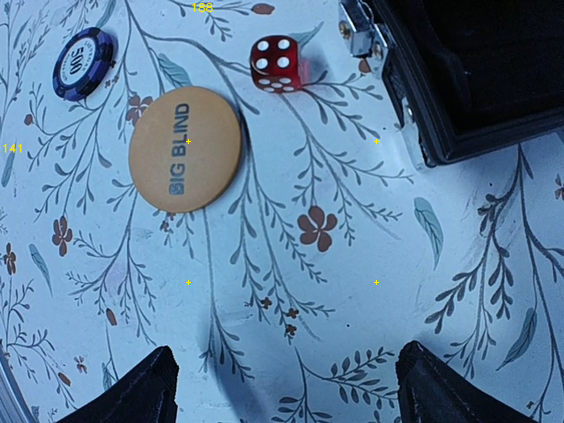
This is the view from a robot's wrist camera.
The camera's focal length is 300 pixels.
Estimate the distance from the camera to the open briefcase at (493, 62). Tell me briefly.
8.2 cm.
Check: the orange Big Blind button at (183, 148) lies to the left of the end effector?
yep
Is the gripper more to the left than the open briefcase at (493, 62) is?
yep
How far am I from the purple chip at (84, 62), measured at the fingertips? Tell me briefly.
16.0 cm.
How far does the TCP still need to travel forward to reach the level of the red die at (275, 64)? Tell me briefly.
3.6 cm ahead.
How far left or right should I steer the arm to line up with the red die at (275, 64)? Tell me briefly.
Probably 0.4 cm left.
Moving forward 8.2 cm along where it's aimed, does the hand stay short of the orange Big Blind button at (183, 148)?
nope
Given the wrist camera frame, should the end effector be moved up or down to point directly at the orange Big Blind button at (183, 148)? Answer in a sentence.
Camera frame says up.
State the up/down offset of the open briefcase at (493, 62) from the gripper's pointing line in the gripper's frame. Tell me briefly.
10.1 cm up relative to the gripper axis.
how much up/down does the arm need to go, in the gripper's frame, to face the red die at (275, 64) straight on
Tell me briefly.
9.1 cm up.
